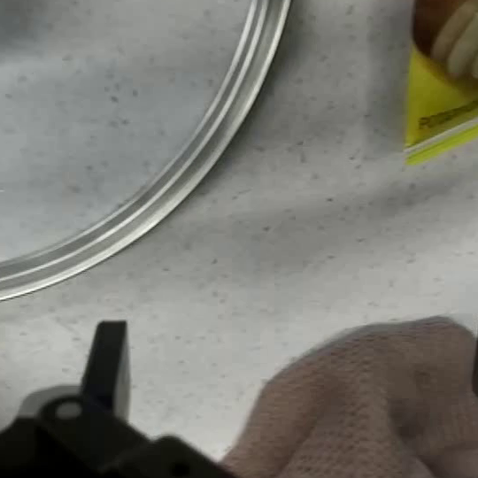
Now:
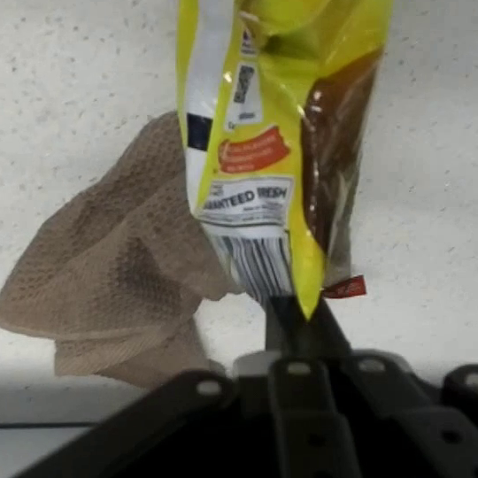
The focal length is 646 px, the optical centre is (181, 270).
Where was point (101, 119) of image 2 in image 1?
[220, 398]
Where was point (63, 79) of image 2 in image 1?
[177, 380]
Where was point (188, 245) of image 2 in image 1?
out of view
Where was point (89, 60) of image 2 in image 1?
[196, 358]
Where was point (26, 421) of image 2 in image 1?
out of view
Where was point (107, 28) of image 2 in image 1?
[204, 329]
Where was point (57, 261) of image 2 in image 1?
out of view
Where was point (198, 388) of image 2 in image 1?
on the gripper
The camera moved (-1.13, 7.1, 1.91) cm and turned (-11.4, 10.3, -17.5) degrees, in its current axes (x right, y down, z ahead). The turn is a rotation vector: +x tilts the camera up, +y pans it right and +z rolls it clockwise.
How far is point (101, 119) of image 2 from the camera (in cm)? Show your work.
Same point in image 1: (220, 398)
Lens distortion: small
Corrected for the turn = (220, 398) rotated by (11.4, -10.3, 17.5) degrees = (85, 258)
Disparity in y = 258 - 119 = 139 px
Pixels from centre = 258 - 270 = -12 px
Depth = (focal length · move down - pixels from centre · move ahead) / disparity = (646 · 7.1 - (-12) · 1.91) / 139 = (4586.6 - (-22.92)) / 139 = 4609.52 / 139 = 33.2 cm
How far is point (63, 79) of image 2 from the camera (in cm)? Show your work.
Same point in image 1: (177, 380)
Lens distortion: small
Corrected for the turn = (177, 380) rotated by (11.4, -10.3, 17.5) degrees = (48, 229)
Disparity in y = 229 - 79 = 150 px
Pixels from centre = 229 - 270 = -41 px
Depth = (focal length · move down - pixels from centre · move ahead) / disparity = (646 · 7.1 - (-41) · 1.91) / 150 = (4586.6 - (-78.31)) / 150 = 4664.91 / 150 = 31.1 cm
